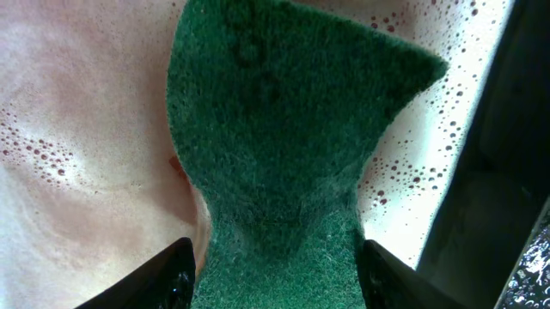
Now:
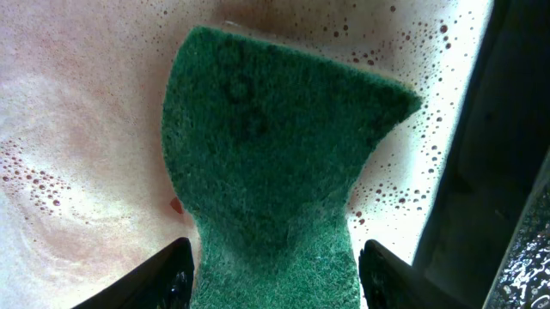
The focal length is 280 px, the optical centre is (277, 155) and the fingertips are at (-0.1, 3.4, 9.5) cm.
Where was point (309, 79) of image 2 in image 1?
[326, 40]
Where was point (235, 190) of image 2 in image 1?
[244, 164]
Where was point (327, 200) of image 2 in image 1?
[341, 175]
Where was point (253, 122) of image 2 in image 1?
[264, 88]
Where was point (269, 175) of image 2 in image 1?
[281, 146]
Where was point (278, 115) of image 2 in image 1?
[291, 80]
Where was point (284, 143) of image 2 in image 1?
[298, 112]
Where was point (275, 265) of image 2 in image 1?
[286, 244]
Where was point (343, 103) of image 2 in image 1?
[362, 68]
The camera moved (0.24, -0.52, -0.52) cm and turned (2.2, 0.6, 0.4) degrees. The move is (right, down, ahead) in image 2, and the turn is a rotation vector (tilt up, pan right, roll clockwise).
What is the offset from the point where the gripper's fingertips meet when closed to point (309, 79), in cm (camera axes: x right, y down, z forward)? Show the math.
Same point in image 1: (326, 40)
Lens distortion: small
Corrected for the turn = (326, 40) rotated by (-2.2, -0.6, -0.4) degrees = (322, 52)
Disparity in y = 52 - 79 = -27 px
Pixels from centre = 52 - 155 = -103 px
Depth = (focal length * move down - pixels from centre * move ahead) / disparity = (280 * (-0.52) - (-103) * (-0.52)) / (-27) = (-145.6 - 53.56) / (-27) = -199.16 / (-27) = 7.4 cm
Right of the camera = (x - centre x) * depth / focal length = (309 - 277) * 7.4 / 280 = 0.8 cm
Down from the camera = (y - centre y) * depth / focal length = (79 - 155) * 7.4 / 280 = -2.0 cm
From the fingertips = (right, down, depth) - fingertips = (0.8, -2.0, 7.4) - (-0.1, 3.4, 9.5) = (0.9, -5.4, -2.1) cm
Between the fingers? no
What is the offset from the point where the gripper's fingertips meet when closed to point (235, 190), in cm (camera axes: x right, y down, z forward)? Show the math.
Same point in image 1: (244, 164)
Lens distortion: small
Corrected for the turn = (244, 164) rotated by (-2.2, -0.6, -0.4) degrees = (241, 175)
Disparity in y = 175 - 190 = -15 px
Pixels from centre = 175 - 155 = 20 px
Depth = (focal length * move down - pixels from centre * move ahead) / disparity = (280 * (-0.52) - 20 * (-0.52)) / (-15) = (-145.6 - (-10.4)) / (-15) = -135.2 / (-15) = 9.0 cm
Right of the camera = (x - centre x) * depth / focal length = (235 - 277) * 9.0 / 280 = -1.4 cm
Down from the camera = (y - centre y) * depth / focal length = (190 - 155) * 9.0 / 280 = 1.1 cm
From the fingertips = (right, down, depth) - fingertips = (-1.4, 1.1, 9.0) - (-0.1, 3.4, 9.5) = (-1.3, -2.3, -0.5) cm
Between the fingers? no
